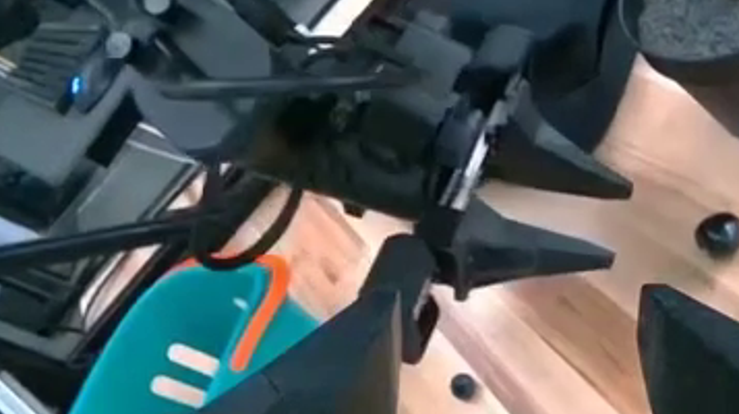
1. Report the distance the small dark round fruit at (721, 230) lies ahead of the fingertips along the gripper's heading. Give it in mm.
226 millimetres.
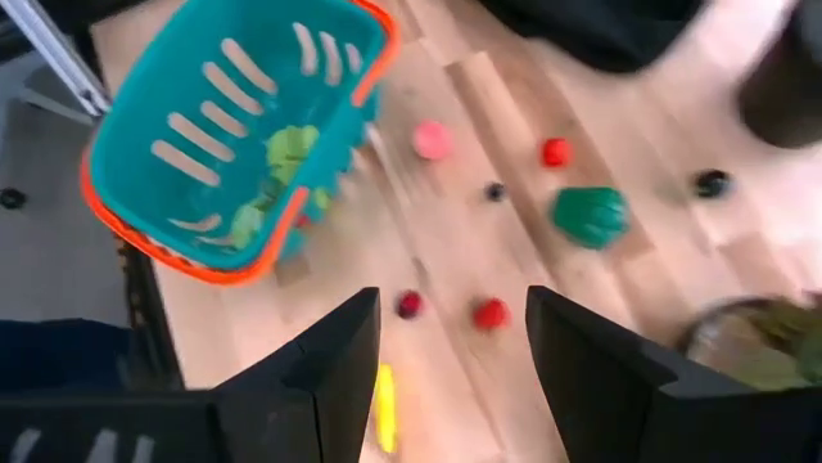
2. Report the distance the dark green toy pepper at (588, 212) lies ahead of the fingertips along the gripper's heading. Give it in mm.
203 millimetres.
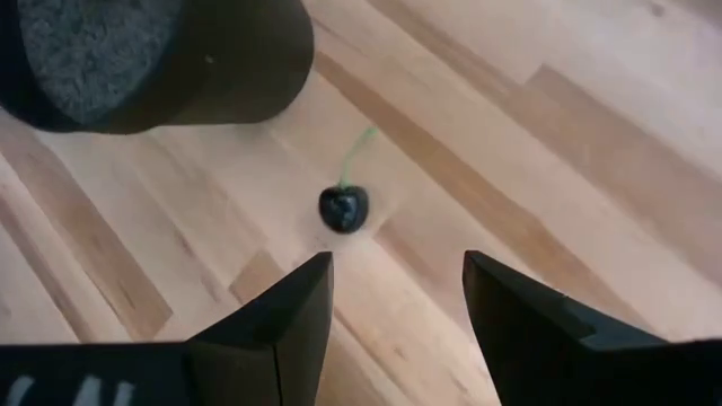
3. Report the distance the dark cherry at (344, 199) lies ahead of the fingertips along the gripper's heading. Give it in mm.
69 millimetres.
